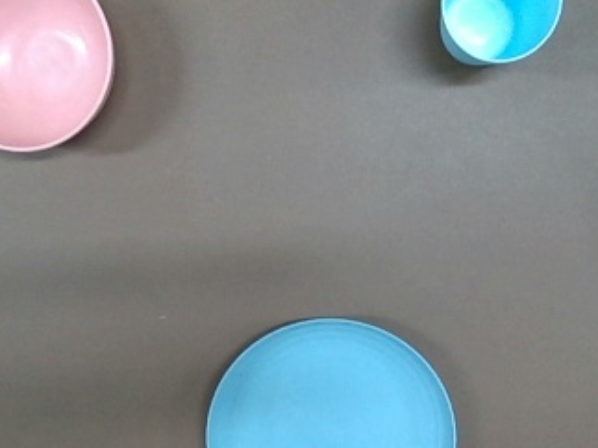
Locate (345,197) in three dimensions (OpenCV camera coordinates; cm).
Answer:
(3.7, -2.0, 57.2)

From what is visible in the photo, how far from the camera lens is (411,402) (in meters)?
0.57

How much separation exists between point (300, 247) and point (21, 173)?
232 millimetres

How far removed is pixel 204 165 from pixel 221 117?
4.0 centimetres

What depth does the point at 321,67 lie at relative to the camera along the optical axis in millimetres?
567

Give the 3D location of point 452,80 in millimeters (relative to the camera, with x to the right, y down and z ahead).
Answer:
(118, -108, 561)

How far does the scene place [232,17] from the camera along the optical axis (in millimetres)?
570

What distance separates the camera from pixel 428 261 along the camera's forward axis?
0.57 metres

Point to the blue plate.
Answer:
(332, 435)

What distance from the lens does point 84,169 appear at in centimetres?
58.4

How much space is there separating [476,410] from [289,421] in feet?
0.51

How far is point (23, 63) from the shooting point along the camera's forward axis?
1.866 ft

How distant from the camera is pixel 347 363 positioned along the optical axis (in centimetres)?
57.7

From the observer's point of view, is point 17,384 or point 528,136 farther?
point 17,384

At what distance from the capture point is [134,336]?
0.59 metres

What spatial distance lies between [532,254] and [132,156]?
326 mm
